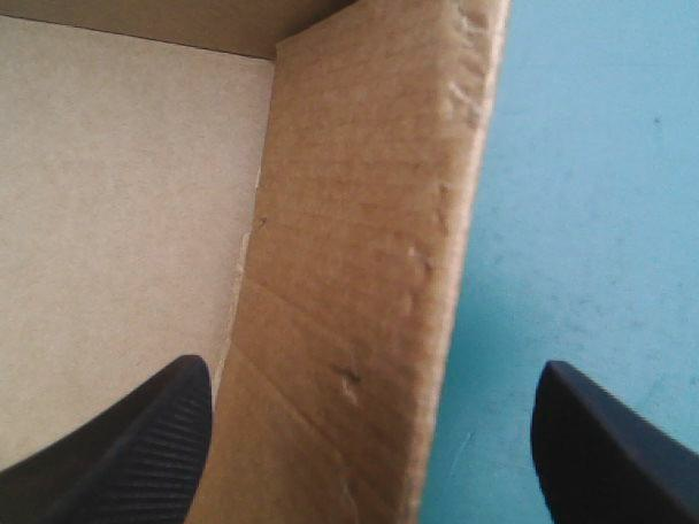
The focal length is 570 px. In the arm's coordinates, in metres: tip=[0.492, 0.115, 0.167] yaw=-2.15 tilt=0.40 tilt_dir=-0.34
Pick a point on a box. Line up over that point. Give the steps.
Box: pixel (242, 194)
Where the gripper would land: (391, 347)
Offset right in the picture ≈ -0.055 m
Offset up in the picture ≈ 0.053 m
Picture right, in the arm's axes = (cos(yaw), sin(yaw)) = (cos(-2.15), sin(-2.15)) = (-0.547, -0.837)
Picture up, in the arm's axes = (-sin(yaw), cos(yaw)) = (0.837, -0.547)
Move = offset right × picture right + offset up × picture up = -0.055 × (-0.547, -0.837) + 0.053 × (0.837, -0.547) = (0.074, 0.017) m
Target = tip + move = (0.492, 0.115) + (0.074, 0.017) = (0.566, 0.132) m
Length of the move = √(0.074² + 0.017²) = 0.076 m
Lined up before moving (within 0.02 m)? 0.076 ≥ 0.02, so no
